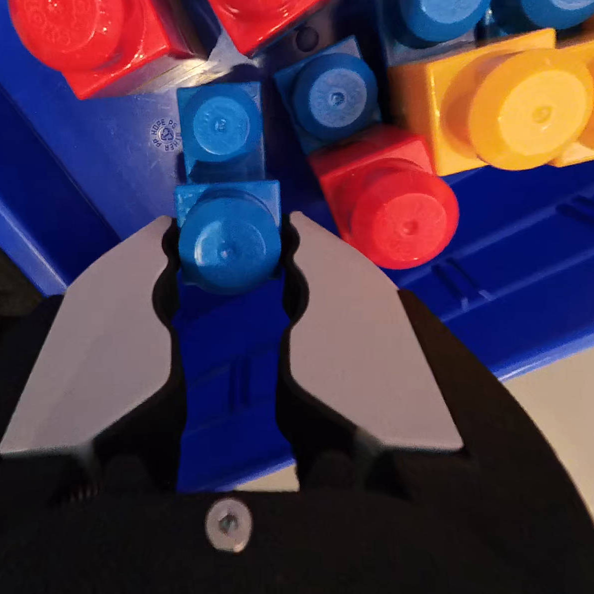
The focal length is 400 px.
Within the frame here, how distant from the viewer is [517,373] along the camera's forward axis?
4.98 inches

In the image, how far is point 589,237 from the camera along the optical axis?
0.142 metres

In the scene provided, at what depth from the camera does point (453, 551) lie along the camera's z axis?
5.6cm

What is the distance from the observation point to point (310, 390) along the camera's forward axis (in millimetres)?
76

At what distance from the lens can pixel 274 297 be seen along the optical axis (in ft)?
0.681

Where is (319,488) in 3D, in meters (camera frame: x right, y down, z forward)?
(0.002, 0.026, 0.063)

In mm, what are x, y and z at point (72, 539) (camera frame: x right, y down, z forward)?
(-28, 29, 49)

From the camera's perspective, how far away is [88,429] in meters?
0.064

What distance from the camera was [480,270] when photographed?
0.153 meters

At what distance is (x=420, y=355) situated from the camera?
0.086m

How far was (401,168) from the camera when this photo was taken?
109mm

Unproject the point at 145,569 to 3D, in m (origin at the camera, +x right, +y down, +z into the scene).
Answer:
(-0.018, 0.031, 0.049)
